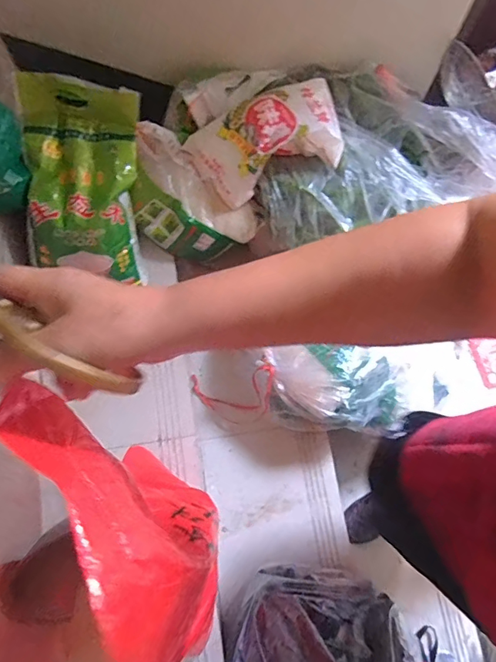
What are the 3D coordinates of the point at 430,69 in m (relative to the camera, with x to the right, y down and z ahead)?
(0.392, -0.562, 0.997)

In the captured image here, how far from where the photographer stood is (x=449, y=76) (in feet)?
3.073

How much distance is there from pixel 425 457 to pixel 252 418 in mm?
496

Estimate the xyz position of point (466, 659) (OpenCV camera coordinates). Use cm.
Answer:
(50.6, 76.0, 107.5)

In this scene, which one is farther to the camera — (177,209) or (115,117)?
(177,209)

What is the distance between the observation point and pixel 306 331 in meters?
0.315

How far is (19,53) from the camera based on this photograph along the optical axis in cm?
82.8

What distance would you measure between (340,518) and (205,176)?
79.2 cm

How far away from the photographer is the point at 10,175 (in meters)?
0.738

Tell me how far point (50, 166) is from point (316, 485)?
83.4cm

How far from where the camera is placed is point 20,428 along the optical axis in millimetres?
300

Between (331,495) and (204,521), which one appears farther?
(331,495)

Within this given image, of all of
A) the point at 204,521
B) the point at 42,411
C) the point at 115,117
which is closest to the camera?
the point at 42,411

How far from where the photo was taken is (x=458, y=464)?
0.576 metres

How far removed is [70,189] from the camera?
0.800 meters

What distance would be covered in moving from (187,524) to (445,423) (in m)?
0.355

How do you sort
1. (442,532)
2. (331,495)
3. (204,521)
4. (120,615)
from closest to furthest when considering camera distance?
(120,615) → (204,521) → (442,532) → (331,495)

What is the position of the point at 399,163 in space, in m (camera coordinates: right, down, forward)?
(0.301, -0.331, 0.920)

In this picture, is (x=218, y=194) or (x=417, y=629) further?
(x=417, y=629)

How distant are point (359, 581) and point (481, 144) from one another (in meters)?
0.878

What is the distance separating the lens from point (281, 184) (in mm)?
899

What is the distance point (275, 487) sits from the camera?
1051 mm

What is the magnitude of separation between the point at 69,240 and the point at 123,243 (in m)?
0.094
